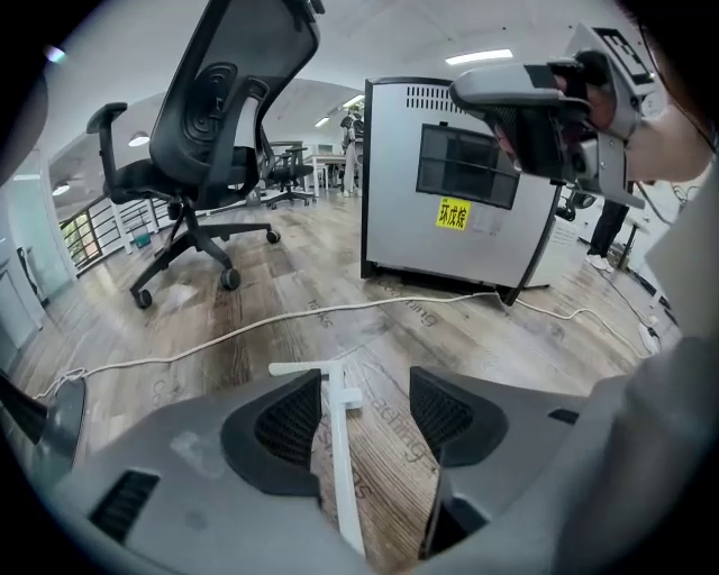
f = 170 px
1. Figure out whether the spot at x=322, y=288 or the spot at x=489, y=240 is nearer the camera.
the spot at x=489, y=240
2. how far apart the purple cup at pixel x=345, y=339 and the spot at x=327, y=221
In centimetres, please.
This photo doesn't show any purple cup.
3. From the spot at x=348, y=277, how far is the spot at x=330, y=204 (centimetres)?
161.4 cm
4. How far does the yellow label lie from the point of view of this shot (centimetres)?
30.1 cm
